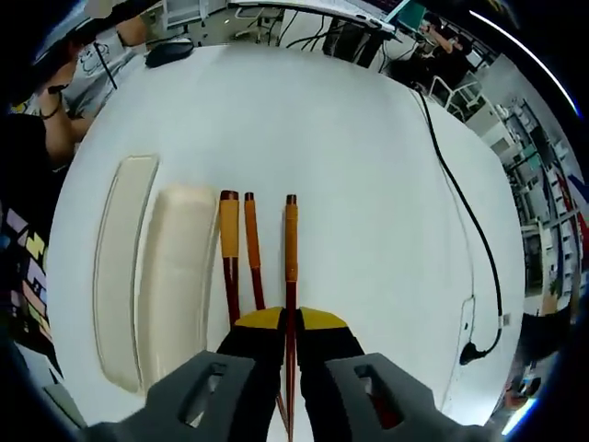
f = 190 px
larger camera distance point 308,147 or point 337,381: point 308,147
camera-to-point 337,233 distance: 16.5cm
measured depth of point 348,238: 16.6cm
